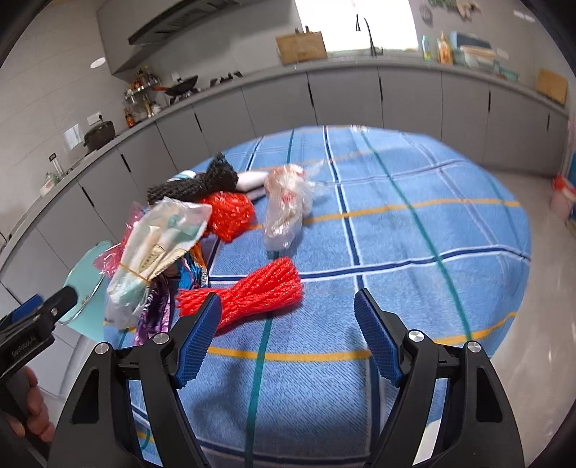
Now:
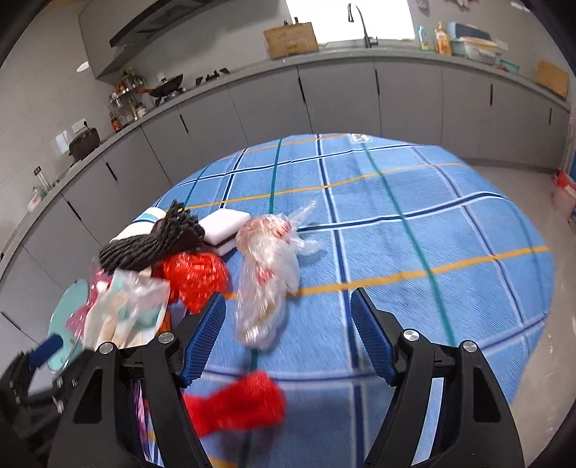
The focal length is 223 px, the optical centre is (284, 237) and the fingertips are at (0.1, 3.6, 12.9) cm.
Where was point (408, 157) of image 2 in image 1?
[397, 141]
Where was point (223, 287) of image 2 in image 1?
[251, 217]
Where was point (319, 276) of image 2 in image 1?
[326, 211]
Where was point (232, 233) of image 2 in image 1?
[259, 184]
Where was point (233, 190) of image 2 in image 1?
[255, 164]
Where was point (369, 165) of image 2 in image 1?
[365, 145]
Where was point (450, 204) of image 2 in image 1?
[428, 168]
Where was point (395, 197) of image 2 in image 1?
[385, 165]
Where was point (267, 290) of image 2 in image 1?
[289, 205]
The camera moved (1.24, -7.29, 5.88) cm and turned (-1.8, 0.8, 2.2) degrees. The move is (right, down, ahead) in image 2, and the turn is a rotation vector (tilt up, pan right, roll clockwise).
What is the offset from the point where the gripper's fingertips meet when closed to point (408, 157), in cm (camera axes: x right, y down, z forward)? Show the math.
Same point in image 1: (397, 141)
Lens distortion: too large to triangulate
Depth by eye ~ 26.8 cm
Right of the camera ~ 17.6 cm
Down from the camera ~ -11.3 cm
From the fingertips = (right, down, depth) - fingertips = (17.6, -11.3, 26.8) - (0.1, 3.6, 12.9) = (17.5, -14.9, 13.9) cm
If I closed now, would that point be between the fingertips? no
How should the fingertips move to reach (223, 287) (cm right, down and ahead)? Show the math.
Same point in image 1: (251, 217)
Lens distortion: small
Corrected for the turn = (251, 217) rotated by (1.8, -0.8, -2.2) degrees = (247, 211)
Parallax in y = 211 - 287 = -76 px
Pixels from centre = 211 - 237 = -26 px
Depth = (focal length * move down - pixels from centre * move ahead) / parallax = (223 * (-7.29) - (-26) * 5.88) / (-76) = (-1625.67 - (-152.88)) / (-76) = -1472.79 / (-76) = 19.4 cm
Right of the camera ~ -5.6 cm
Down from the camera ~ 4.6 cm
From the fingertips = (right, down, depth) - fingertips = (-5.6, 4.6, 19.4) - (0.1, 3.6, 12.9) = (-5.7, 1.0, 6.5) cm
If I closed now, would that point be between the fingertips? no
